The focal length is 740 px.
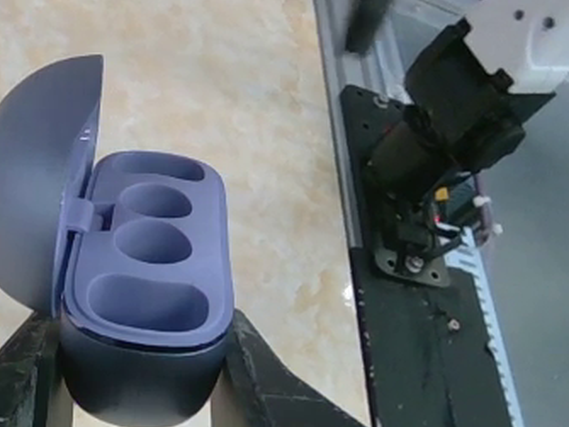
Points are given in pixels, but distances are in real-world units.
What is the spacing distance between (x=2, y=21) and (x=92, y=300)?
1.543 ft

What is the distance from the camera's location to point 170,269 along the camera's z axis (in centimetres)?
11.6

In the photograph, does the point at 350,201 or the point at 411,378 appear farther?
the point at 350,201

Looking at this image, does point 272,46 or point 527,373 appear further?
point 272,46

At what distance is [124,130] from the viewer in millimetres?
521

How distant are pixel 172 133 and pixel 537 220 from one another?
36.7 cm

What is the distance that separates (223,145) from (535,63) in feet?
0.711

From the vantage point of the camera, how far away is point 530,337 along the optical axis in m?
0.625

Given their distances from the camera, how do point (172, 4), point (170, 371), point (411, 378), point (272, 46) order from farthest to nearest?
1. point (272, 46)
2. point (172, 4)
3. point (411, 378)
4. point (170, 371)

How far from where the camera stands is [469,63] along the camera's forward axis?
52.7 centimetres

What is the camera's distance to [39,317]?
124 millimetres

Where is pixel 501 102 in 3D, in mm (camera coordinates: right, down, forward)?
(137, -72, 516)

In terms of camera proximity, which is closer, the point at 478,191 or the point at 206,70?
the point at 206,70

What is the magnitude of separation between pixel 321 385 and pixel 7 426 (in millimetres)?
421

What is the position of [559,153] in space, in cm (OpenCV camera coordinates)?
(27.5, -6.0, 82.2)

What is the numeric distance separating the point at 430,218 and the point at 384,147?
0.233ft

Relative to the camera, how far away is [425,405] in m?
0.522

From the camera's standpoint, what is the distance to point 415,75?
0.561 meters

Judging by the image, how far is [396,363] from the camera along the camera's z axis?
0.531 metres

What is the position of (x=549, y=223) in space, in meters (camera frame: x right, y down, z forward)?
(0.238, 0.010, 0.734)

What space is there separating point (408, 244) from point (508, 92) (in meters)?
0.137

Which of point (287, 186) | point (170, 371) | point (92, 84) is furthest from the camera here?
point (287, 186)

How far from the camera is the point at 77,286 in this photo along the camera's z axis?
0.110 m
